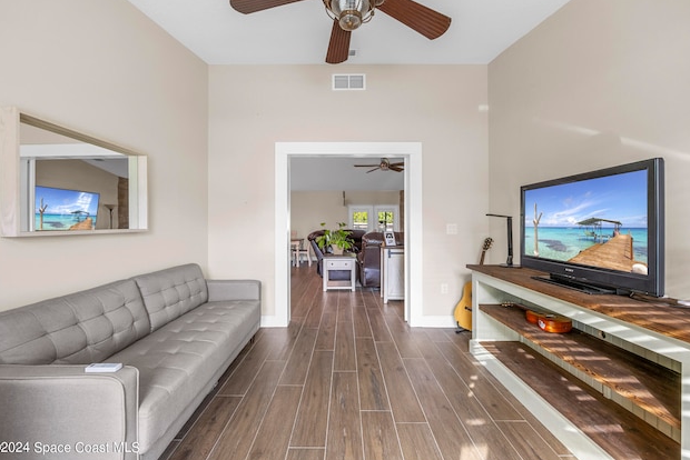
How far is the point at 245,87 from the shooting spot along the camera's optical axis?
332cm

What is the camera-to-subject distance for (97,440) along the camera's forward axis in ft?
3.50

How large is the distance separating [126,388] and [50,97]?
171 cm

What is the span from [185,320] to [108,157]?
130 cm

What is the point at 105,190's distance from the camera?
2023mm

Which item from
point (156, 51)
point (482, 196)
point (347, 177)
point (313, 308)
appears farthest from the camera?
point (347, 177)

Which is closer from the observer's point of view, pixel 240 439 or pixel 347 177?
pixel 240 439

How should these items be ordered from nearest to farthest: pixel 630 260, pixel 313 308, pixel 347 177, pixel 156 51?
1. pixel 630 260
2. pixel 156 51
3. pixel 313 308
4. pixel 347 177

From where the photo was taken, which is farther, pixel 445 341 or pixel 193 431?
pixel 445 341

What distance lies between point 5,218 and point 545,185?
3178 millimetres

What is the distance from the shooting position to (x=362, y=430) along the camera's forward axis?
1661 mm

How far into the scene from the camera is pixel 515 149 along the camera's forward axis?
2855mm

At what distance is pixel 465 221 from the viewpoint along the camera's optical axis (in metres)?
3.32

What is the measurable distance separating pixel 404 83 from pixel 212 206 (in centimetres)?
262

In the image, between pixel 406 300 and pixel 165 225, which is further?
pixel 406 300

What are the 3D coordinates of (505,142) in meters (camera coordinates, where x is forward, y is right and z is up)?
(3.00, 1.67, 0.90)

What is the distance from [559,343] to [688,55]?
5.66 ft

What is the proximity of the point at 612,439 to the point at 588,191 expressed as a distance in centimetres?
130

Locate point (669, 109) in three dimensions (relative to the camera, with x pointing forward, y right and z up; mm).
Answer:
(1590, 1780, 662)

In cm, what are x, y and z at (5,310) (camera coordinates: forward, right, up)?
(145, -171, -41)

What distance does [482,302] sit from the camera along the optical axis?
2.64m

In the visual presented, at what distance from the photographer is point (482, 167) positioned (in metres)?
3.31

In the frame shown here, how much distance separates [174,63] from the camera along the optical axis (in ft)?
9.11
